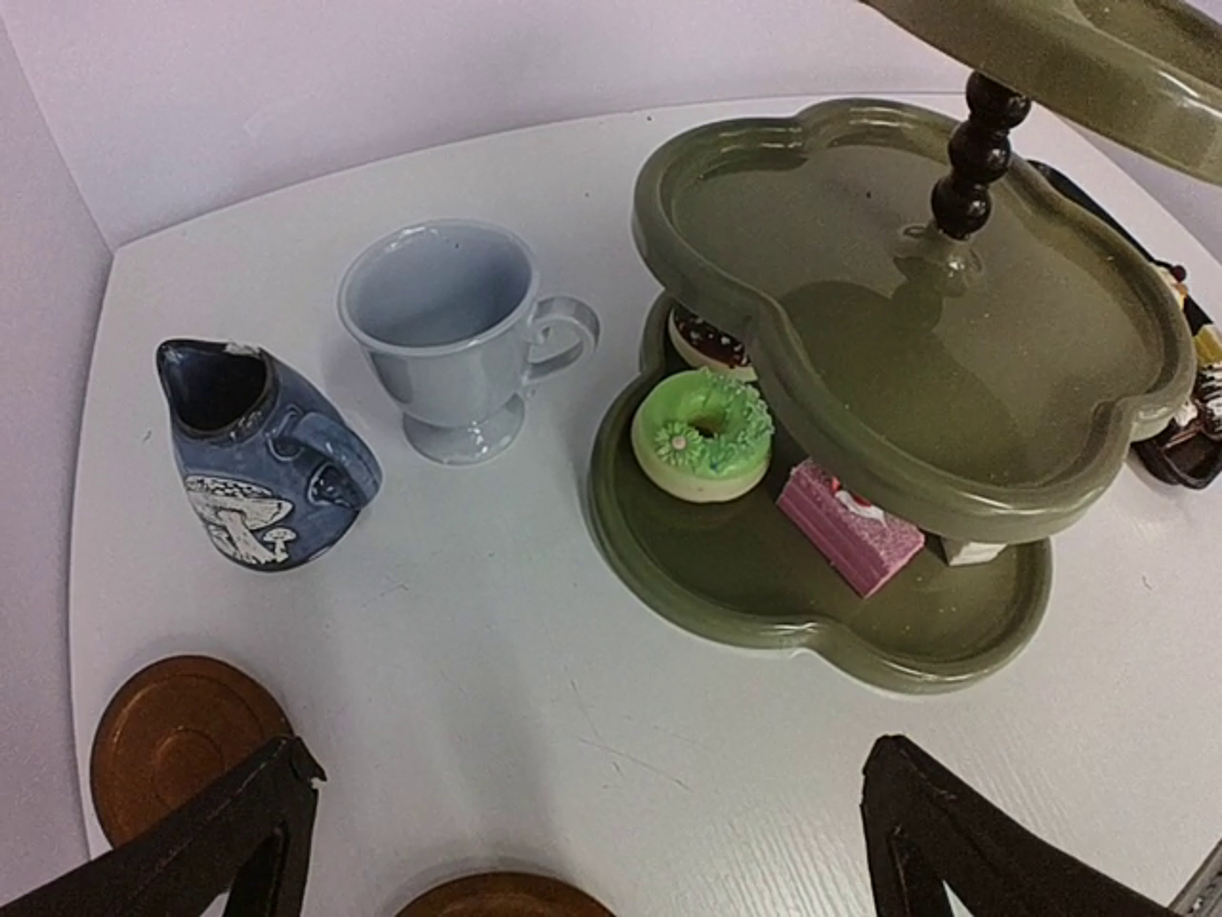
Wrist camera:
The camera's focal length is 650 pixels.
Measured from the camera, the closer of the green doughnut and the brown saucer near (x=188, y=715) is the brown saucer.
